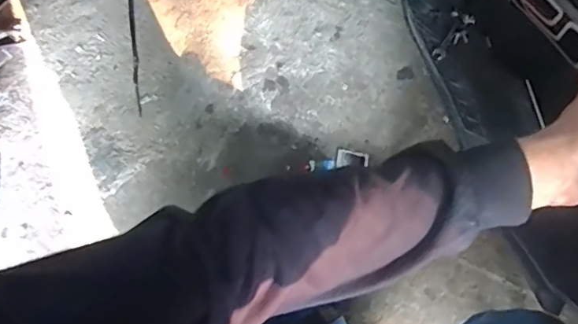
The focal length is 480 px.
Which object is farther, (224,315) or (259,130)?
(259,130)

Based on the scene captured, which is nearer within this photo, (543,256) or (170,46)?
(543,256)

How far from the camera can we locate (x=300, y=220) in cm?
33.4

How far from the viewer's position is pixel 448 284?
0.849 m

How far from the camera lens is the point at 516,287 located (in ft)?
2.714

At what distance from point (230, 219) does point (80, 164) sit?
0.688 m

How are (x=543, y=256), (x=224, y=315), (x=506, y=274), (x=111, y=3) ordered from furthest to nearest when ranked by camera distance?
1. (x=111, y=3)
2. (x=506, y=274)
3. (x=543, y=256)
4. (x=224, y=315)

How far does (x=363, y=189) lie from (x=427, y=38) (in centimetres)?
46.4

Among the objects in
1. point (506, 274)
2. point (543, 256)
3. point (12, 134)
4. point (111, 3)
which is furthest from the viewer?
point (111, 3)

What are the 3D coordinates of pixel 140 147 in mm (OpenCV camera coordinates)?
(-288, -29, 933)

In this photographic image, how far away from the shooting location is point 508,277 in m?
0.835

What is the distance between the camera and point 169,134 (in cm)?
93.9

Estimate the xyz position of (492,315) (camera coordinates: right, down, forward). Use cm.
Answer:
(27.1, 20.4, 66.5)

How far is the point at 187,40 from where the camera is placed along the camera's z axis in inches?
39.49

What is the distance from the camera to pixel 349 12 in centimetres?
102.7

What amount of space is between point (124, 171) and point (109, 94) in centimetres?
17.0

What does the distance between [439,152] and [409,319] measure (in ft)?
1.802

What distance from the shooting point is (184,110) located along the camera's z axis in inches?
37.52

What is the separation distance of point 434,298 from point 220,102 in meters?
0.533

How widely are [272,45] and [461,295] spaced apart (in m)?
0.596

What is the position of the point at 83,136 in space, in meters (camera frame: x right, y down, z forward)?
(-0.402, -0.051, 0.937)

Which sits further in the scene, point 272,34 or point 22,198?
point 272,34

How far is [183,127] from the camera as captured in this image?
0.940m
